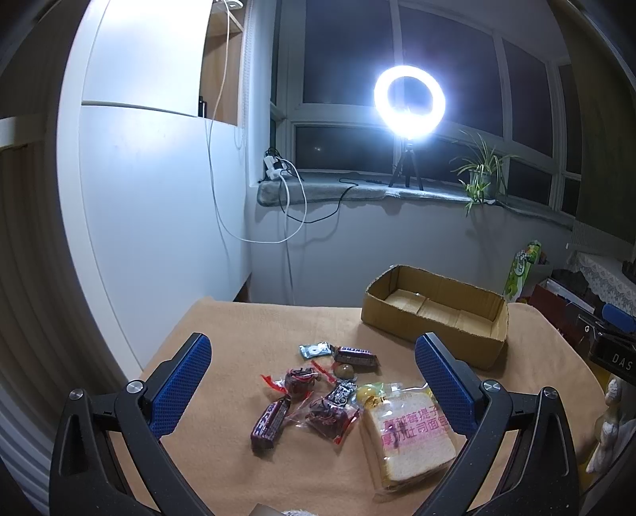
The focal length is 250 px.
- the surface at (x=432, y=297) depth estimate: 19 in
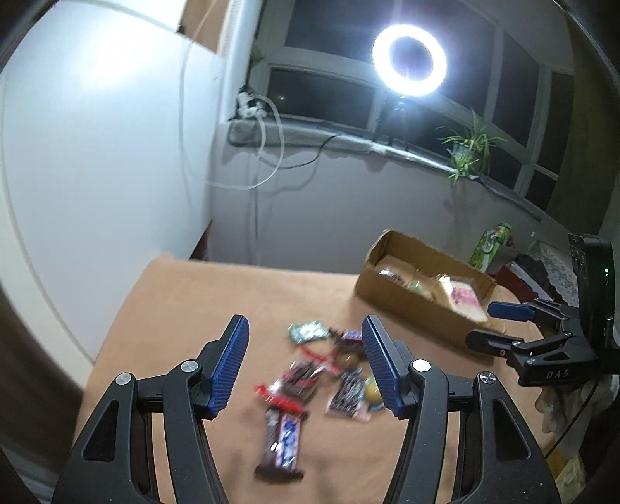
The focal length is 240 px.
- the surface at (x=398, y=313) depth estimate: 13 in
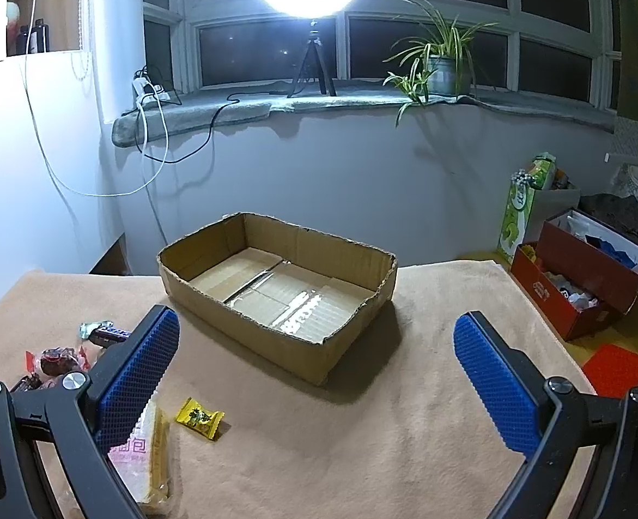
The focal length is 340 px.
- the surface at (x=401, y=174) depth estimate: 32 in
